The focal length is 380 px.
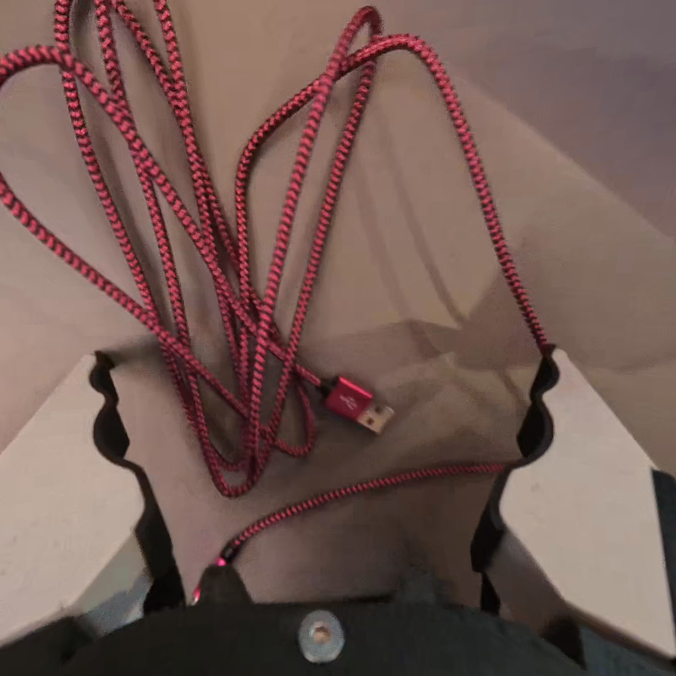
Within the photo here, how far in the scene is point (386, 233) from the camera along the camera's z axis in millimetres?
150

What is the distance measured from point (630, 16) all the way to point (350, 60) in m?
0.11

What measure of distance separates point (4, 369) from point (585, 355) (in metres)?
0.23

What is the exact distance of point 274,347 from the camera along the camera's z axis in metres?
0.14

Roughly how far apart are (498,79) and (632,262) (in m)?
0.10

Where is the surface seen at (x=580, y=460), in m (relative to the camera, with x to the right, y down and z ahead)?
(0.050, 0.026, 0.080)

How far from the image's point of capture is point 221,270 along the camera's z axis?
0.458 ft

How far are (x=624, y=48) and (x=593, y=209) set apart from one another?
2.23 inches

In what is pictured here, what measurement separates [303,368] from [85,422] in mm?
74

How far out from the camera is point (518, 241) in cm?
16.1

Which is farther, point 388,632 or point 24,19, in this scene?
point 24,19

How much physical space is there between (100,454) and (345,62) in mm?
131

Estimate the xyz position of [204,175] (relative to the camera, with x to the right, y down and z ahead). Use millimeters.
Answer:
(-46, -53, 132)

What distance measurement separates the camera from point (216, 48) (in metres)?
0.13

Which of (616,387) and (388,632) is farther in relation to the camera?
(616,387)

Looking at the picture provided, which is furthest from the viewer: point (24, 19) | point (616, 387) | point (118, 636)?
point (616, 387)

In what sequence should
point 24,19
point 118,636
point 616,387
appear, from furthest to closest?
point 616,387 > point 24,19 > point 118,636

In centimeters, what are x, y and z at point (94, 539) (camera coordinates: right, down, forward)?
(-4.1, 3.4, 6.0)

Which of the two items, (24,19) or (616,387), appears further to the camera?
(616,387)

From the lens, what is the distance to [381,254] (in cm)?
15.1

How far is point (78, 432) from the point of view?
3.25 inches

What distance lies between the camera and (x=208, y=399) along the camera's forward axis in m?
0.14

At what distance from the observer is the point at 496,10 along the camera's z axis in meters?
0.15
